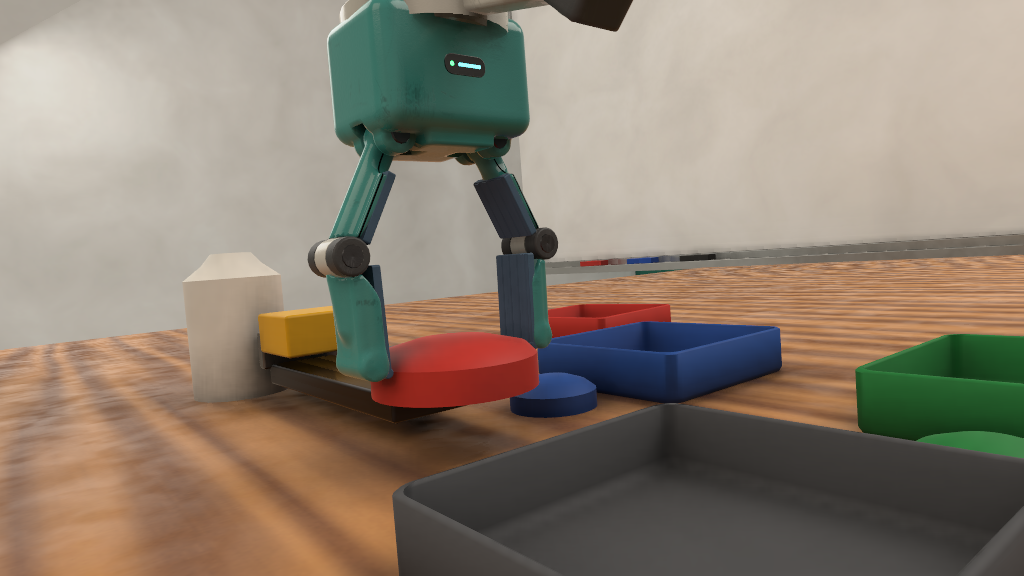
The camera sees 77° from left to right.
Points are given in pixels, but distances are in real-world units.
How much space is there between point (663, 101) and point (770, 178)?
0.574 metres

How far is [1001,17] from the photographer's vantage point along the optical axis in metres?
1.713

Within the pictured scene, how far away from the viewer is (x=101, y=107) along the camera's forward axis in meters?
2.739

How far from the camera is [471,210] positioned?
3919 millimetres

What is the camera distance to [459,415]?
0.351 meters

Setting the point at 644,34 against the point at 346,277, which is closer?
the point at 346,277

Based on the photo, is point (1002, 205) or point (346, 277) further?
point (1002, 205)

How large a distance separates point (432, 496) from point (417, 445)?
0.128m

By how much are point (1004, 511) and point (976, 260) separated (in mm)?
1507

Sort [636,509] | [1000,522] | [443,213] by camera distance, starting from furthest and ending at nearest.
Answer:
[443,213] > [636,509] > [1000,522]

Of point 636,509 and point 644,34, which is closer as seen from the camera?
point 636,509

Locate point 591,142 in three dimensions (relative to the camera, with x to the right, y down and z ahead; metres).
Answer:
(0.360, -0.659, 2.916)

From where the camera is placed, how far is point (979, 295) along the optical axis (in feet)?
2.391

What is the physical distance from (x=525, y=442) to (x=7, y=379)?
62.3 cm

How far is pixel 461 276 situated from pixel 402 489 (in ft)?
12.186

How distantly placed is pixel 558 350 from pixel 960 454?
25.0 cm

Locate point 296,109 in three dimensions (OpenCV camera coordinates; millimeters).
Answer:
(-1091, -904, 3258)

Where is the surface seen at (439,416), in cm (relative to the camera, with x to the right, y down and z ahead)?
(-4.0, 7.0, 35.2)

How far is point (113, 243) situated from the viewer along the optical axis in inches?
108.71

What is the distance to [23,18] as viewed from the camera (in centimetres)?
257.7

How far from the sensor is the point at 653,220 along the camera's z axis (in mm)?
2681

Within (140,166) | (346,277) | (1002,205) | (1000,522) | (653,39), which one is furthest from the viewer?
(140,166)

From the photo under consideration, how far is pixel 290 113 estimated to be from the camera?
3.239m
